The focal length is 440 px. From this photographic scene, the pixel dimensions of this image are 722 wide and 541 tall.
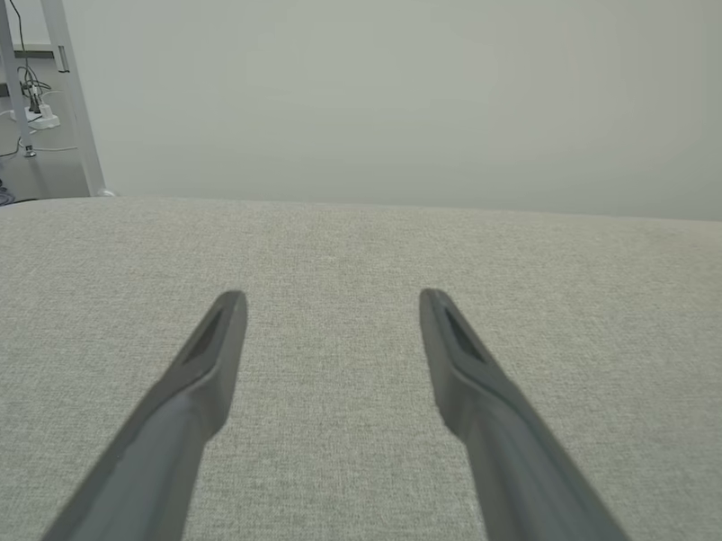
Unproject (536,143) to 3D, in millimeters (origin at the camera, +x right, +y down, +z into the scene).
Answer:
(251, -184, 658)

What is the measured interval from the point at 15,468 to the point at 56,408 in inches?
1.33

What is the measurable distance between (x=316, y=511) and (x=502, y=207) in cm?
61.7

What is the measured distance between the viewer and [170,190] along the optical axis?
2.215 feet

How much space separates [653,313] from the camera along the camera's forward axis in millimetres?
327

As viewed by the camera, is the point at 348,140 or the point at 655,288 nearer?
the point at 655,288

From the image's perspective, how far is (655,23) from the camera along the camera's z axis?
57.3 cm

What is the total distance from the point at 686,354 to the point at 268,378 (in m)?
0.264

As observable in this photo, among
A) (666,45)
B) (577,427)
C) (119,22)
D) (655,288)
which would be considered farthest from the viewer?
(666,45)

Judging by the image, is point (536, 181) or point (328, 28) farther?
point (536, 181)

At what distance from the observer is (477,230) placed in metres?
0.415

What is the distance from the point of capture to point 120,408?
216 millimetres

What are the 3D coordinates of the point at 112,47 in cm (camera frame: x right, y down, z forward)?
(-33.1, -30.1, 54.9)

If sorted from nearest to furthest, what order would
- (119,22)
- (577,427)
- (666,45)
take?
1. (577,427)
2. (119,22)
3. (666,45)

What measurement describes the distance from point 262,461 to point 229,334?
141 millimetres

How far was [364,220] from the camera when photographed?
1.369 ft

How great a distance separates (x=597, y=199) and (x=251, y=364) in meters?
0.656

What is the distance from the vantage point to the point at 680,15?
22.39 inches

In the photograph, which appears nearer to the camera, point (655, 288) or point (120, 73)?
point (655, 288)

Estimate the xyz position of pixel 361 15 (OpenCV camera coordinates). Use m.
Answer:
(0.001, -0.320, 0.549)

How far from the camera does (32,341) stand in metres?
0.246

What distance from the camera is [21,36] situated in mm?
1875

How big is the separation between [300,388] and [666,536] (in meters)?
0.181
